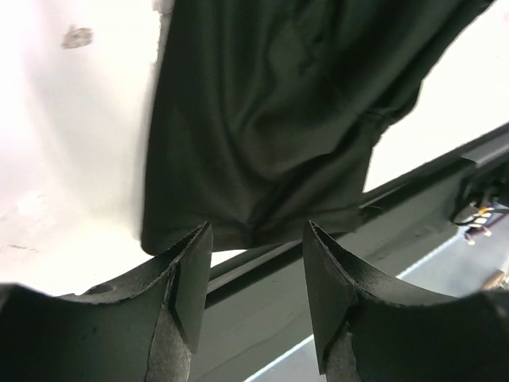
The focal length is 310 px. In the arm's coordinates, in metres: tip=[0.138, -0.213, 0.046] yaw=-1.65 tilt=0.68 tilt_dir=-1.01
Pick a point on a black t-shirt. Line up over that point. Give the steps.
Black t-shirt: pixel (280, 93)
Where the gripper would land: (222, 200)
Error right in the picture ≈ 0.037 m
Error up in the picture ≈ 0.055 m
Picture right, in the arm's axes = (cos(yaw), sin(yaw)) = (cos(-1.65), sin(-1.65)) = (-0.079, -0.997)
Picture up, in the arm's axes = (-sin(yaw), cos(yaw)) = (0.997, -0.079)
Move = error right × picture right + error up × picture up = 0.037 × (-0.079, -0.997) + 0.055 × (0.997, -0.079) = (0.052, -0.041) m
Goal = tip + move = (0.138, -0.213) + (0.052, -0.041) = (0.190, -0.254) m
Length of the move = √(0.052² + (-0.041)²) = 0.066 m
Lined up before the move (within 0.02 m)? 0.066 ≥ 0.02, so no
